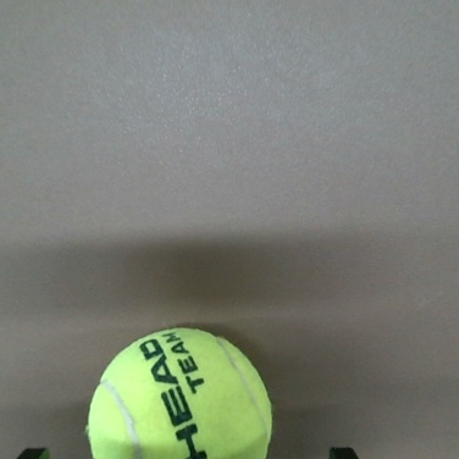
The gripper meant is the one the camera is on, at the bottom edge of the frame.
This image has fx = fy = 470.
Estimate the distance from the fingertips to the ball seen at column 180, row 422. approximately 2.6cm
